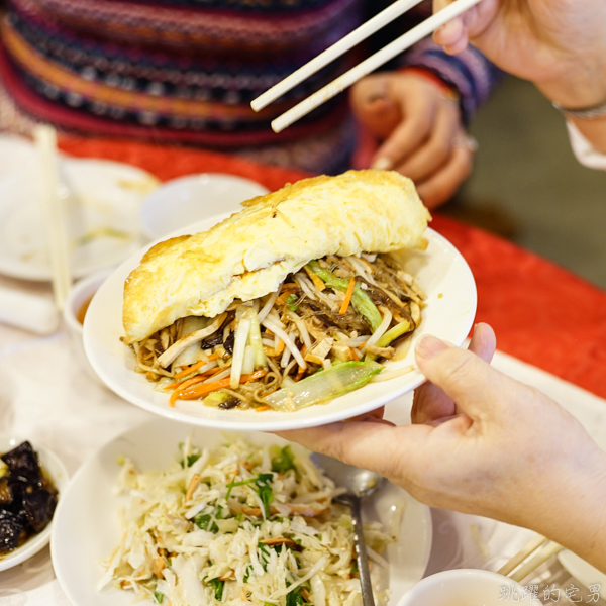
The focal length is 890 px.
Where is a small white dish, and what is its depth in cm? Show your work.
Location: (435, 321)
Edges: (96, 370), (472, 318)
Size in pixels = √((472 - 96)² + (370 - 318)²) = 380 px
Physical size ≈ 19.2 cm
Depth = focal length · physical size / size in pixels = 890 · 19.2 / 380 = 45.0 cm
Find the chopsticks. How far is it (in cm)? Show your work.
Location: (54, 213)
Edges: (43, 124), (62, 308)
Size in pixels = √((62 - 43)² + (308 - 124)²) = 185 px
Physical size ≈ 14.5 cm
Depth = focal length · physical size / size in pixels = 890 · 14.5 / 185 = 69.8 cm
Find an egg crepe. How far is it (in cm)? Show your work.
Location: (272, 245)
Edges: (123, 306), (414, 191)
Size in pixels = √((414 - 123)² + (306 - 191)²) = 313 px
Physical size ≈ 16.1 cm
Depth = focal length · physical size / size in pixels = 890 · 16.1 / 313 = 45.8 cm
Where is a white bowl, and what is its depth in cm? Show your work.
Location: (194, 201)
Edges: (140, 217), (262, 185)
Size in pixels = √((262 - 140)² + (217 - 185)²) = 126 px
Physical size ≈ 10.7 cm
Depth = focal length · physical size / size in pixels = 890 · 10.7 / 126 = 75.6 cm
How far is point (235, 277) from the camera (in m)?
0.450
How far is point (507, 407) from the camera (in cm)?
41.0
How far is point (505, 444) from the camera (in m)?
0.412
